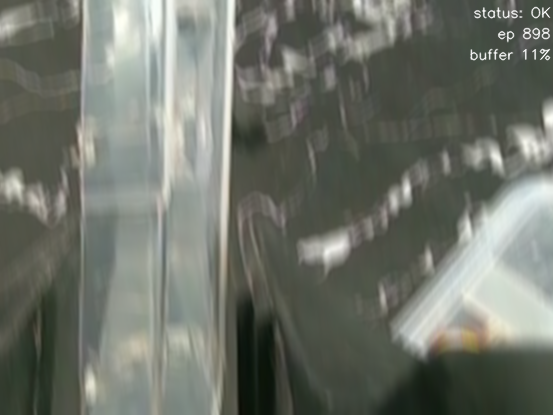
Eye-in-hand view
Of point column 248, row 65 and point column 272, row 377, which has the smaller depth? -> point column 272, row 377
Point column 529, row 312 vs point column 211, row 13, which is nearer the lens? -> point column 211, row 13
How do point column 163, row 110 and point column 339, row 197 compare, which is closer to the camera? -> point column 163, row 110
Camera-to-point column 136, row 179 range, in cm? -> 11.7 cm
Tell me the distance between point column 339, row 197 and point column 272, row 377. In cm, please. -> 37.2 cm
